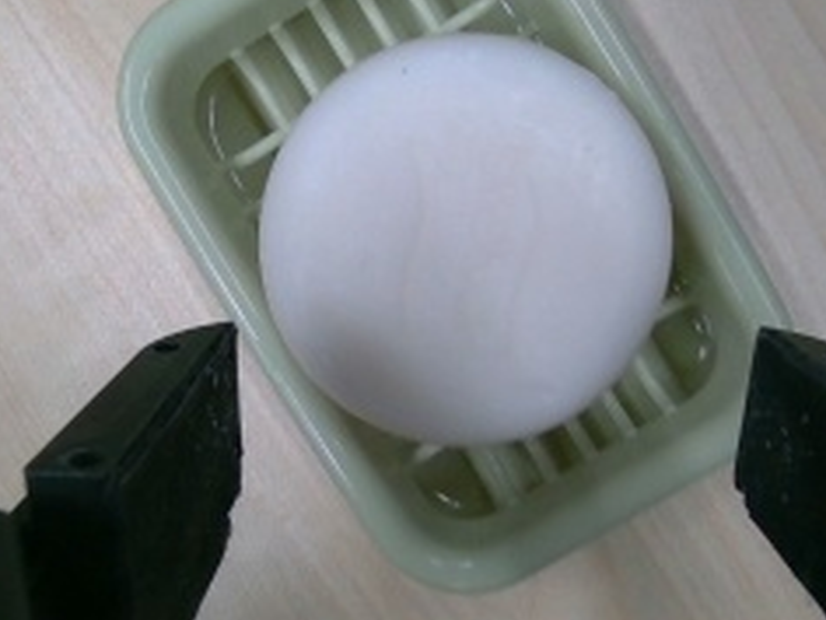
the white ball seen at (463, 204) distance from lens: 11.3 centimeters
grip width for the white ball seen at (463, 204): 6.2 centimeters
